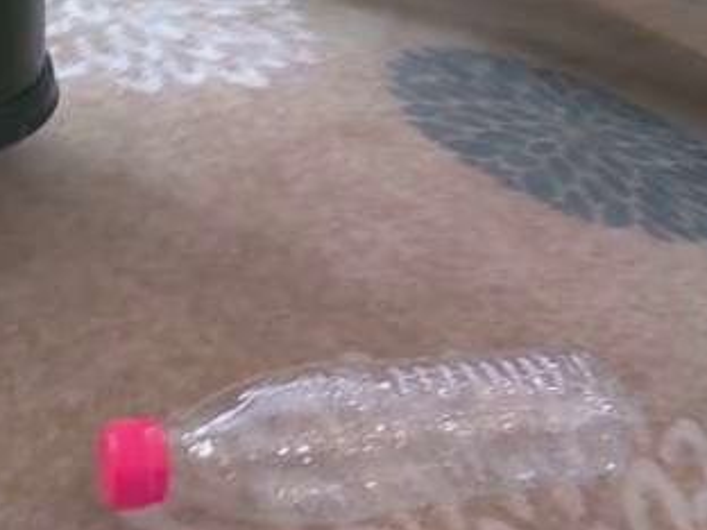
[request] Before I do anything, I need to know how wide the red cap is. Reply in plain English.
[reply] Maybe 24mm.
